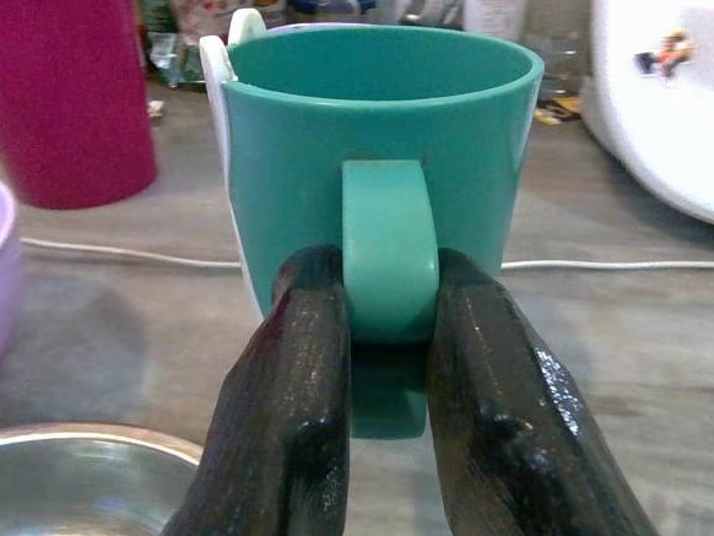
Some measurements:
shallower of the spot at pixel column 61, row 436 and the spot at pixel column 463, row 15: The spot at pixel column 61, row 436.
lens-to-spot at pixel column 33, row 156 distance: 273 mm.
the spot at pixel column 411, row 22 vs the spot at pixel column 660, row 90 closest: The spot at pixel column 660, row 90.
the spot at pixel column 649, row 7 or the spot at pixel column 470, row 30 farther away: The spot at pixel column 470, row 30.
line length the spot at pixel column 660, row 90 to the spot at pixel column 470, row 30: 237 mm.
direct distance the spot at pixel column 33, row 156–the spot at pixel column 463, row 15: 375 mm.
